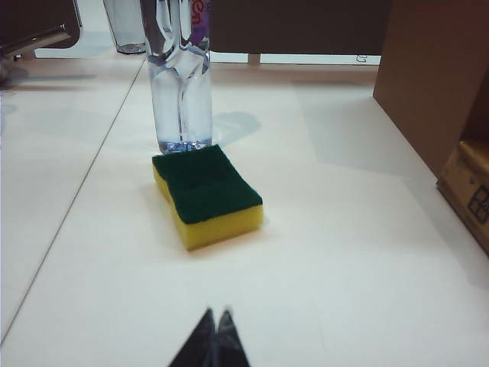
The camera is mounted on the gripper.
In terms of width, is the sponge smaller than 0.12 meters?
Answer: Yep
Up or down: where is the bottle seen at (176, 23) in the image relative to the sponge?
Answer: Up
